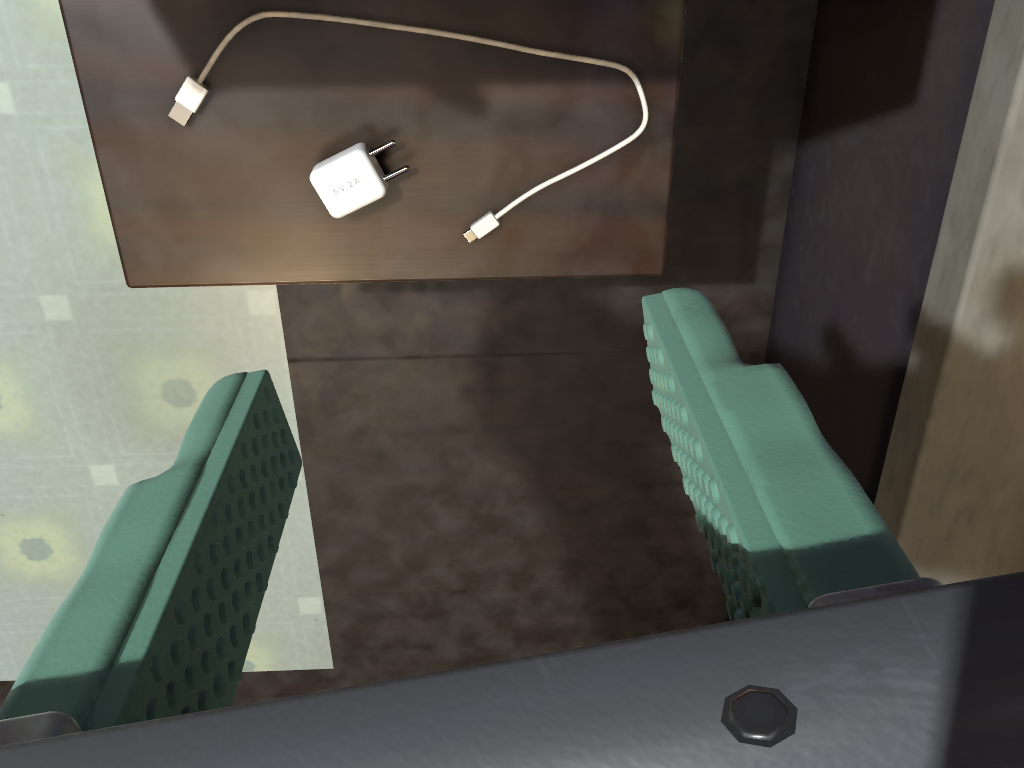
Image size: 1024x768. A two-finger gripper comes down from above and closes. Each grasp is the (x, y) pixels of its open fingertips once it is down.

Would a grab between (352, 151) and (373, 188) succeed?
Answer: No

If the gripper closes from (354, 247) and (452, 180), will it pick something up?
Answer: No

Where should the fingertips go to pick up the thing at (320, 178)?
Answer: [[340, 132], [384, 206]]

